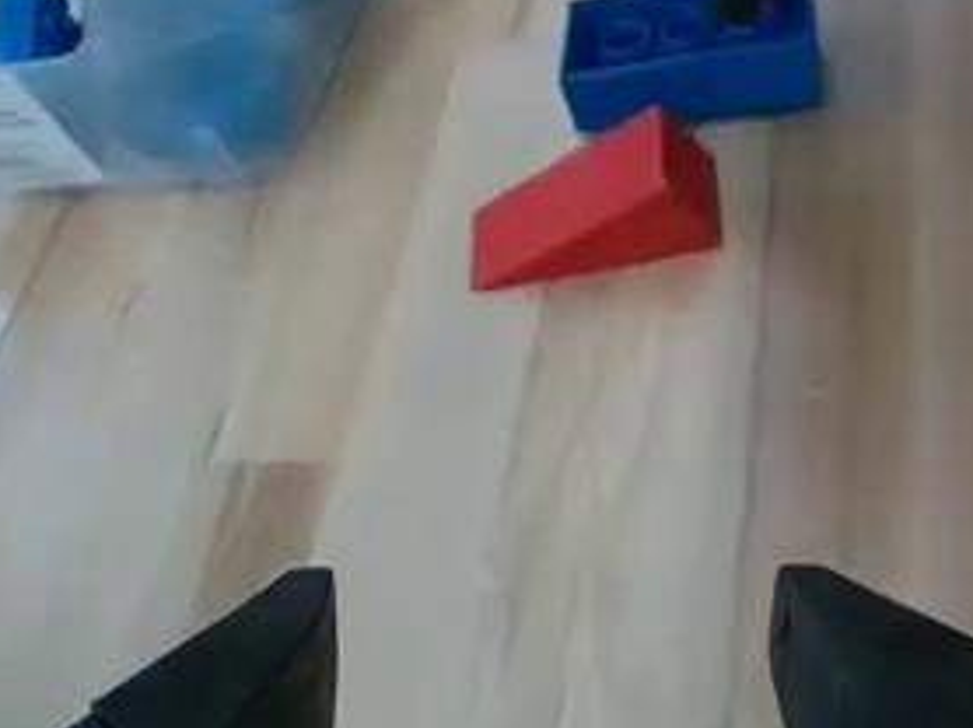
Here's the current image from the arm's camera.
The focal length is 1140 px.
Question: Sanity check: how long is the red block @ x=621, y=208 really?
Answer: It comes to about 6.3 cm.

Question: depth from camera for the red block @ x=621, y=208
Answer: Close to 26.8 cm.

